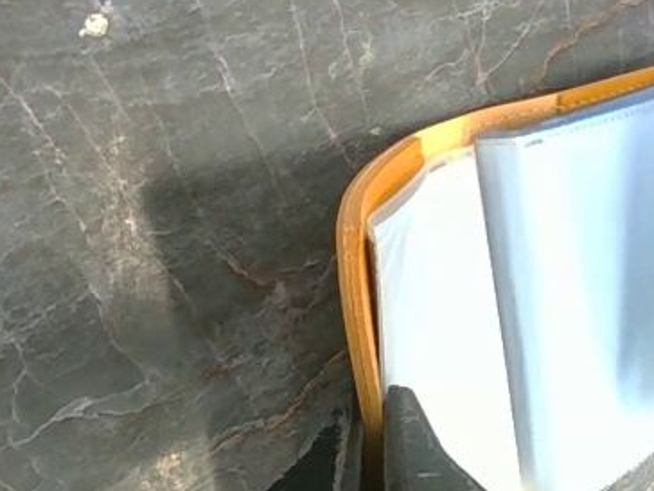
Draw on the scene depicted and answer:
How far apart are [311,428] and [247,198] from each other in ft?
0.17

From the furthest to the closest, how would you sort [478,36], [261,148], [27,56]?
[478,36]
[261,148]
[27,56]

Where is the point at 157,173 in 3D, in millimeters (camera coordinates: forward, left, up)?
(140, 29, 12)

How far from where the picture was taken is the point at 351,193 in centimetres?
14.2

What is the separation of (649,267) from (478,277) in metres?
0.05

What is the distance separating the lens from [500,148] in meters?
0.17

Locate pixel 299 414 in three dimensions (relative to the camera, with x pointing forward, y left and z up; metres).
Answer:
(0.162, 0.006, -0.036)

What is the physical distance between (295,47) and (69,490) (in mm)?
91

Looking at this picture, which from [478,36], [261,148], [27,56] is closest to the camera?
[27,56]

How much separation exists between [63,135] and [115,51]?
16mm

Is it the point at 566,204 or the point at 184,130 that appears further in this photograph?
the point at 566,204

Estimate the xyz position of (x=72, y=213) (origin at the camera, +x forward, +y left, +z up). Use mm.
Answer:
(133, 42, 5)

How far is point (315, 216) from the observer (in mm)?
158

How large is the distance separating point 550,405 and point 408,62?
8.7 cm

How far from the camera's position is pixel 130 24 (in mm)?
135

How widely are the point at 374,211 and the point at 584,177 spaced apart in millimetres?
59

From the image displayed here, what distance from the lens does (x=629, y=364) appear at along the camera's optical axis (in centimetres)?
19.4

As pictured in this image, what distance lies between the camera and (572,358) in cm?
18.3

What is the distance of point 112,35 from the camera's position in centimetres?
13.3

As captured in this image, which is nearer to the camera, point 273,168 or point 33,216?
point 33,216

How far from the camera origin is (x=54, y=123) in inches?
5.13

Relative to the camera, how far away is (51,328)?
0.13 metres
